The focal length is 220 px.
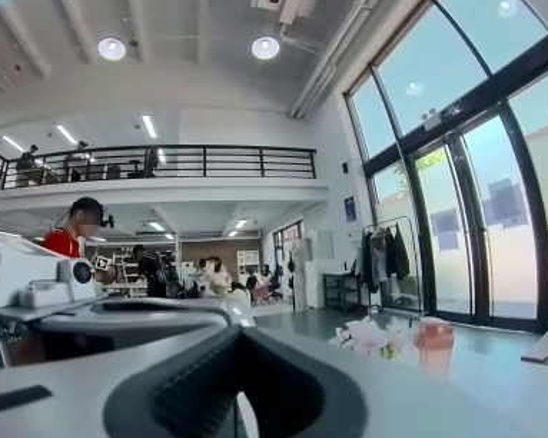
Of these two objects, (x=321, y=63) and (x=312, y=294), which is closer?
(x=321, y=63)

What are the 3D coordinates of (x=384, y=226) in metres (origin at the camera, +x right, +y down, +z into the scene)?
(1.763, 0.120, 3.325)

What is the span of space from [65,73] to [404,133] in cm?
742.0

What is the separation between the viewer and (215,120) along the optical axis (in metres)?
4.655

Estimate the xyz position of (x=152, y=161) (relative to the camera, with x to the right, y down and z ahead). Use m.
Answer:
(-2.591, -1.275, 4.135)

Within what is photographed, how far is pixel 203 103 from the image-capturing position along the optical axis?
4.612 m

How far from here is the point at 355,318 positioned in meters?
3.249

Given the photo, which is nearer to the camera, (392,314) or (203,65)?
(392,314)

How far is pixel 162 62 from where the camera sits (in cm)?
403.6

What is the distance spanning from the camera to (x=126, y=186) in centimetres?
351.7

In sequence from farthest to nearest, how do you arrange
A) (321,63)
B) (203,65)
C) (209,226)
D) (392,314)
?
1. (209,226)
2. (203,65)
3. (321,63)
4. (392,314)

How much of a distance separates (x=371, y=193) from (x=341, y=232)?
991 mm

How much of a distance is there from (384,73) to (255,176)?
3.059 m

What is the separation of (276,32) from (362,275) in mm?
4948

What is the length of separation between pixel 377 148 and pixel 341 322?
9.866 ft

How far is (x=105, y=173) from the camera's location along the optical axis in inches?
146.08

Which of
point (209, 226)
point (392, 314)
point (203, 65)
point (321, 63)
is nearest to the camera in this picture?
point (392, 314)

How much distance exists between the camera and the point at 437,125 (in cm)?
245.8

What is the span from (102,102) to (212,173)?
3383mm

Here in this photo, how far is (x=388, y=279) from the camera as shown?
11.390ft

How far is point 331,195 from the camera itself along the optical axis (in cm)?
465.3

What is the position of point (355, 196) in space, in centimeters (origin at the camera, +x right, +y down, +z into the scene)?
(150.0, -40.7, 390.4)
